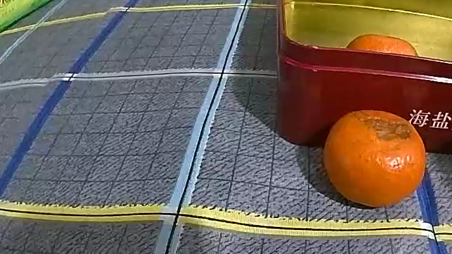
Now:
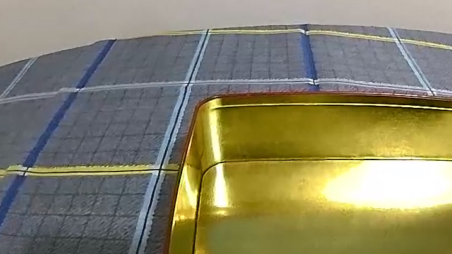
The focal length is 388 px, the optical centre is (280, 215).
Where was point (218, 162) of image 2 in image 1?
[292, 0]
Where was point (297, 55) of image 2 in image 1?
out of view
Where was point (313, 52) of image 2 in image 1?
out of view
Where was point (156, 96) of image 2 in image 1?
out of view
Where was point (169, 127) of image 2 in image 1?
out of view
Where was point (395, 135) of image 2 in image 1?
out of view
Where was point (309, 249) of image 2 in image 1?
hidden
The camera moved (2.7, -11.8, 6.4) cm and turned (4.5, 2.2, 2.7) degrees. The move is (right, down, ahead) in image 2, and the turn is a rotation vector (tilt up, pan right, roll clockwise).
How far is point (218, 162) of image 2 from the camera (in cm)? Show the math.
In image 1: (292, 0)
Lens distortion: too large to triangulate
Depth: about 23.1 cm
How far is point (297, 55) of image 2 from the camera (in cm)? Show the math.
In image 1: out of view, so can't triangulate
Depth: about 34.1 cm
